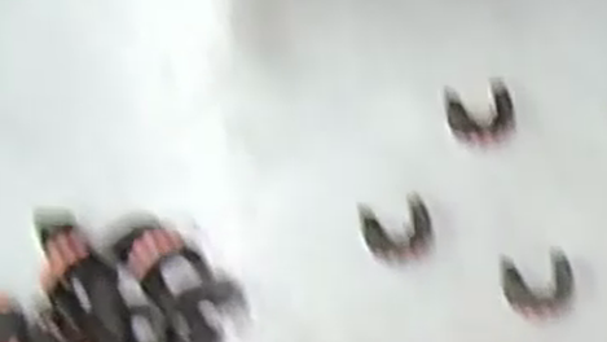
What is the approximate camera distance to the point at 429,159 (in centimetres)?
24.8

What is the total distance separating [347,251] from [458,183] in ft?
0.10

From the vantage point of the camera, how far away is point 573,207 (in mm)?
242

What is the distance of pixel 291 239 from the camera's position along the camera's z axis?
0.821 feet

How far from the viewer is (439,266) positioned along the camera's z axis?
24.4 cm

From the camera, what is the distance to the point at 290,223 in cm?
25.1

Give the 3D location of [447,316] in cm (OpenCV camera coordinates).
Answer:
(3.4, 3.4, 24.0)

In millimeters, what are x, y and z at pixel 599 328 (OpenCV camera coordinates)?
(68, 36, 235)

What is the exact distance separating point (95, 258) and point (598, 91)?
0.416 feet

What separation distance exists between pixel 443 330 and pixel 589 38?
0.08 metres

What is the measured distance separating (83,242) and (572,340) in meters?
0.12

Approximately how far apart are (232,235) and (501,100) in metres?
0.07

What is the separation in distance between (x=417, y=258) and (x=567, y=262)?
0.04m

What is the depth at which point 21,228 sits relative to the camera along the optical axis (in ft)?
0.84

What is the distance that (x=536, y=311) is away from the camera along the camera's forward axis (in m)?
0.24

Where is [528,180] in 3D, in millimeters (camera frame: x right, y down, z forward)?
(54, 2, 244)

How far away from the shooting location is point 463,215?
245mm

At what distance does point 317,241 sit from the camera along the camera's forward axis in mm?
249
